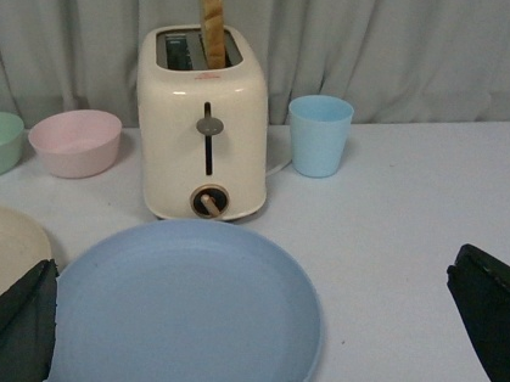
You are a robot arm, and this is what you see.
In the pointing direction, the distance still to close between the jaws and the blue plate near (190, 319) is 21 cm.
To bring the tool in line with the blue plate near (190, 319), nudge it left.
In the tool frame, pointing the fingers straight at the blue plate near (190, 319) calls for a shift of 1 cm to the left and 26 cm down.
